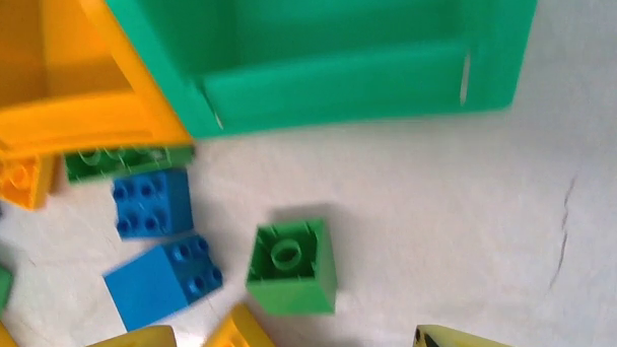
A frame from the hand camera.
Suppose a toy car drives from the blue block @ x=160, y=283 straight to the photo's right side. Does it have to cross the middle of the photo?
Yes

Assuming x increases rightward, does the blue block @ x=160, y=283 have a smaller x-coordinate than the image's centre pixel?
Yes

